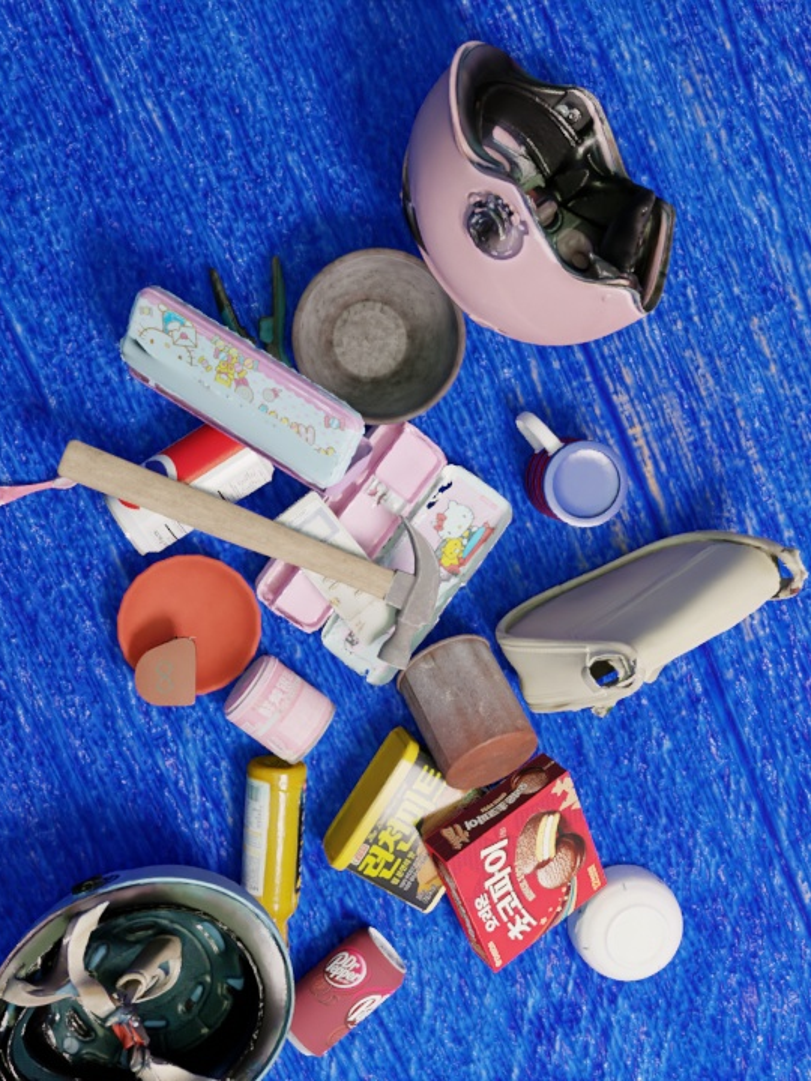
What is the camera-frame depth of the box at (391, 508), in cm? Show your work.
Opposite edges: (433, 440), (286, 621)
Physical size across the view ≈ 20.4 cm
Size in pixels = √((433 − 286)² + (621 − 440)²) = 233 px
Focal length ≈ 1380 px
Distance from the camera = focal length × physical size ÷ size in pixels = 1380 × 20.4 ÷ 233 = 120.8 cm
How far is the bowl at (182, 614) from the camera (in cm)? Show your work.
Opposite edges: (186, 554), (186, 704)
Physical size across the view ≈ 13.0 cm
Size in pixels = 704 − 554 = 150 px
Distance from the camera = focal length × physical size ÷ size in pixels = 1380 × 13.0 ÷ 150 = 119.6 cm
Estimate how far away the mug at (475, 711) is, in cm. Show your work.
Opposite edges: (432, 644), (501, 778)
Physical size across the view ≈ 13.2 cm
Size in pixels = √((501 − 432)² + (778 − 644)²) = 151 px
Distance from the camera = focal length × physical size ÷ size in pixels = 1380 × 13.2 ÷ 151 = 120.6 cm
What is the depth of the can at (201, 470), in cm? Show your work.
Opposite edges: (123, 533), (252, 449)
Physical size across the view ≈ 13.0 cm
Size in pixels = √((252 − 123)² + (533 − 449)²) = 154 px
Distance from the camera = focal length × physical size ÷ size in pixels = 1380 × 13.0 ÷ 154 = 116.5 cm
